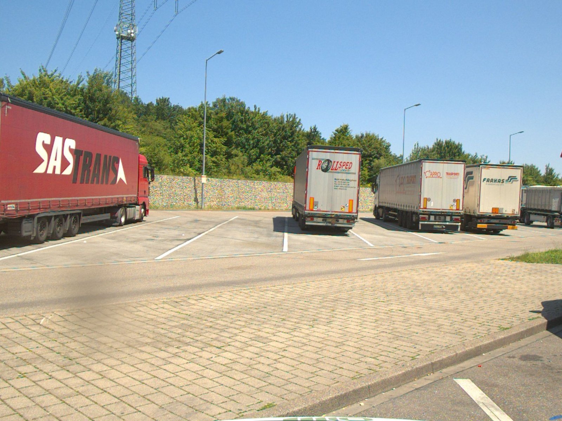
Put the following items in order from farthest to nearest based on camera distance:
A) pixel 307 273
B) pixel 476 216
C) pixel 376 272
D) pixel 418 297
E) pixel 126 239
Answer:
pixel 476 216 → pixel 126 239 → pixel 307 273 → pixel 376 272 → pixel 418 297

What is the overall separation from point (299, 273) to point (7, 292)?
567 cm

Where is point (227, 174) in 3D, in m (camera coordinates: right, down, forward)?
(-5.03, -3.26, 53.44)

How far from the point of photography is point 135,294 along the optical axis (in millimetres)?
9148

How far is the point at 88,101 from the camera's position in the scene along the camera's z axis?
147 feet

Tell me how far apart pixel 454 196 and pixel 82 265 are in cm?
2322

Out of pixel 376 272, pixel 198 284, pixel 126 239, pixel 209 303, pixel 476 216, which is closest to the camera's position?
pixel 209 303

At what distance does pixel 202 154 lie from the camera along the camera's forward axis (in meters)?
52.8

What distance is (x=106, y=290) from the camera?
31.8ft

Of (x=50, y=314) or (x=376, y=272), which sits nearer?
(x=50, y=314)

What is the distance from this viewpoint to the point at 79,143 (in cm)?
2031

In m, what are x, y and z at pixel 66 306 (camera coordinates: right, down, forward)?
(-3.06, 1.30, 8.20)

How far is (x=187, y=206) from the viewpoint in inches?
1871

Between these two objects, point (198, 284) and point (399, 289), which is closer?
point (399, 289)

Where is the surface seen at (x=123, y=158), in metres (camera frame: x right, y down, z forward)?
(-7.05, -2.21, 25.57)

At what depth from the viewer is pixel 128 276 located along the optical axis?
453 inches

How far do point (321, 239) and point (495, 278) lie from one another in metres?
12.9

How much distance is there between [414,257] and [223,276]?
7355mm

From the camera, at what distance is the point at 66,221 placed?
1980cm

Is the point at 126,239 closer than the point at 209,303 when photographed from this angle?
No

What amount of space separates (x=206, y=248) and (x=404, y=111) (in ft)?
179

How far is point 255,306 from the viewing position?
7.68 metres

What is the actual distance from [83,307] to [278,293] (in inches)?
111
